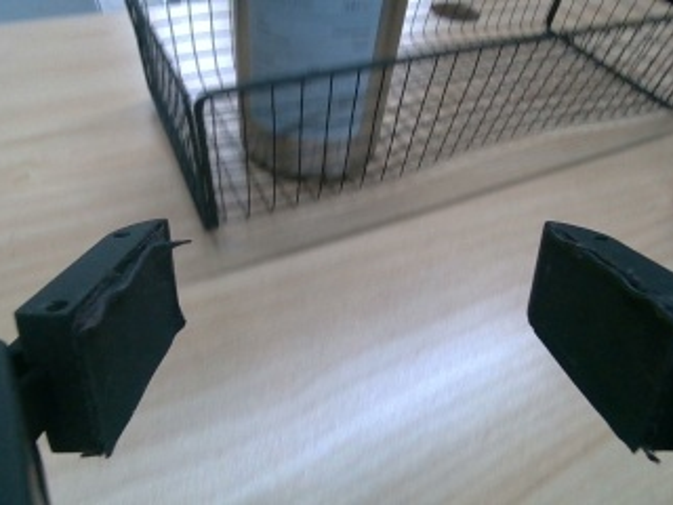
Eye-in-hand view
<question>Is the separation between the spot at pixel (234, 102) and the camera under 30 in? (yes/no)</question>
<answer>yes</answer>
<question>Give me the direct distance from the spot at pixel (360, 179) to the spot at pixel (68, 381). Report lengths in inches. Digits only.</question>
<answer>8.7</answer>
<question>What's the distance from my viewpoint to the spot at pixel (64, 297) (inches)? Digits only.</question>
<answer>2.7</answer>
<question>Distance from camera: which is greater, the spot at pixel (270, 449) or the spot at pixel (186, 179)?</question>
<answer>spot at pixel (186, 179)</answer>
